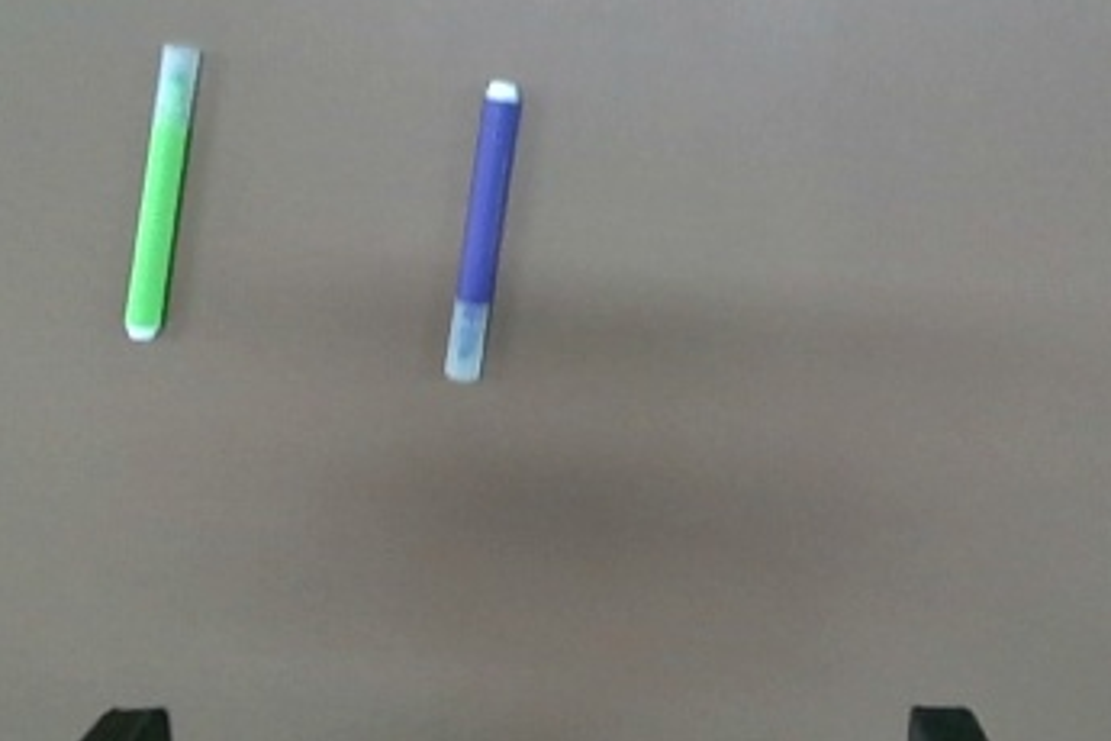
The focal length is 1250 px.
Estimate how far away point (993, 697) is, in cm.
58.0
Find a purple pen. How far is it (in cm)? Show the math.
Location: (500, 104)
Edge pixels: (461, 382), (505, 82)
Size in the image = √((505 − 461)² + (382 − 82)²) = 303 px
True size ≈ 13.5 cm
Depth = focal length × true size ÷ size in the image = 1250 × 13.5 ÷ 303 = 55.7 cm
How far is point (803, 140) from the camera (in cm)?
53.6
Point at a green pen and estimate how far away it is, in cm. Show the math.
Location: (178, 59)
Edge pixels: (141, 340), (183, 47)
Size in the image = √((183 − 141)² + (340 − 47)²) = 296 px
True size ≈ 13.4 cm
Depth = focal length × true size ÷ size in the image = 1250 × 13.4 ÷ 296 = 56.6 cm
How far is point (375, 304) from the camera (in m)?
0.561
